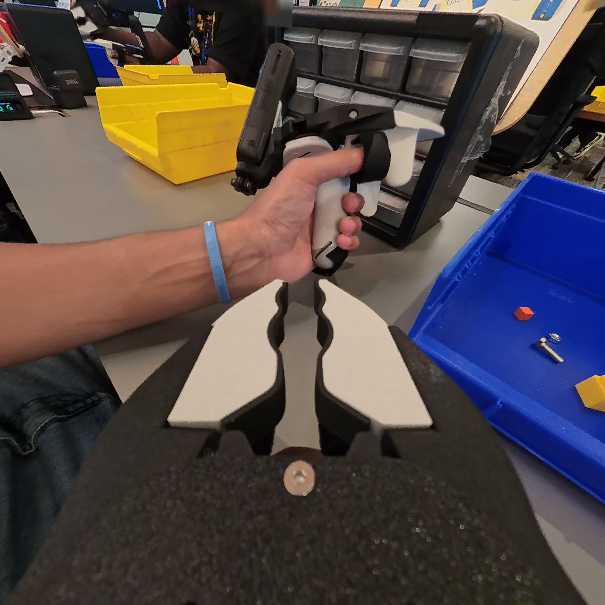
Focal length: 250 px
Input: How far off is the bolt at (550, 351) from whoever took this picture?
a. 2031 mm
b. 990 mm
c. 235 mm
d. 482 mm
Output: c. 235 mm
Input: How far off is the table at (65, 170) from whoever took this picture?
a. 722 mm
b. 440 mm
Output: b. 440 mm
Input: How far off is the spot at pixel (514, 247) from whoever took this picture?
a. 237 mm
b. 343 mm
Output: b. 343 mm
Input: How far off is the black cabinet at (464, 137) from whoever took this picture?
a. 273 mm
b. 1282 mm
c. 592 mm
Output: a. 273 mm
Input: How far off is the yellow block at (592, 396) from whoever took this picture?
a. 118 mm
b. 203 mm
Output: b. 203 mm
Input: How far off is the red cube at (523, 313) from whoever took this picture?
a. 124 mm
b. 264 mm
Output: b. 264 mm
